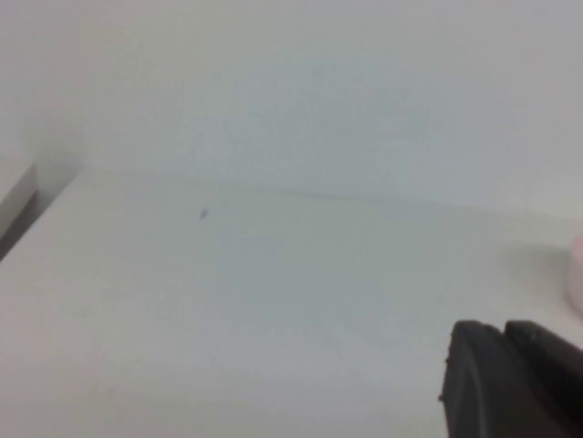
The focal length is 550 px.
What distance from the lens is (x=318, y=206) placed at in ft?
1.953

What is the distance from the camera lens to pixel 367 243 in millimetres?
539

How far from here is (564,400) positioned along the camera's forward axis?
0.299 ft

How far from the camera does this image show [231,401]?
337 mm

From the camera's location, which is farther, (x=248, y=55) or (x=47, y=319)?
(x=248, y=55)

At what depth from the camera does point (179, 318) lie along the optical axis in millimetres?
401

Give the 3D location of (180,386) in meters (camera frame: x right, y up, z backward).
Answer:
(-0.066, -0.096, -0.343)

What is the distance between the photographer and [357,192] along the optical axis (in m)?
0.607

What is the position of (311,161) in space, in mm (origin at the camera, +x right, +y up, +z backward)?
(25, 75, -590)

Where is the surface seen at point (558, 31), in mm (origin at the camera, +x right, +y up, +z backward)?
(254, 187, -522)

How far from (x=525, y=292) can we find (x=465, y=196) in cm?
14.6

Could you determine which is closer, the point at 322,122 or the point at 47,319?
the point at 47,319

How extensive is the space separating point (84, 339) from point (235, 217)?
21.7 centimetres

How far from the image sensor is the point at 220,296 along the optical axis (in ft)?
1.415

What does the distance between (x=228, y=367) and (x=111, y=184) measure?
29.1 centimetres

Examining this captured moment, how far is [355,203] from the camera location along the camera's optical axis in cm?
61.3

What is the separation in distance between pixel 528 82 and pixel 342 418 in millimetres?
388

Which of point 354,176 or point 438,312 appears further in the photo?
point 354,176

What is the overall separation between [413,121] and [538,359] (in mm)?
492

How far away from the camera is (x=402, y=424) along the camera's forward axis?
13.39 inches

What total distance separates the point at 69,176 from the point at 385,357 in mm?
395
